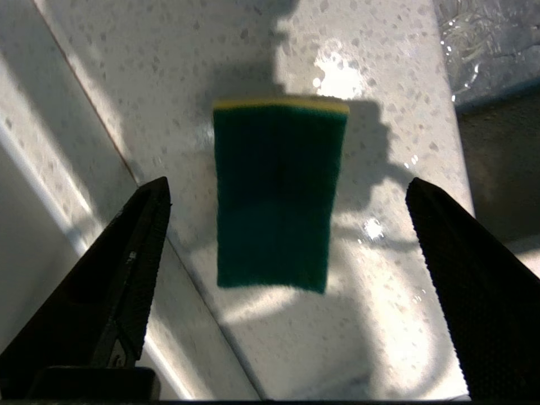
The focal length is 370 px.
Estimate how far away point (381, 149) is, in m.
0.176
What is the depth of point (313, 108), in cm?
16.6
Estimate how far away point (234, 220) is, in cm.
18.2
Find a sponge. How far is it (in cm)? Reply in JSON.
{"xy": [277, 134], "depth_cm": 16.6}
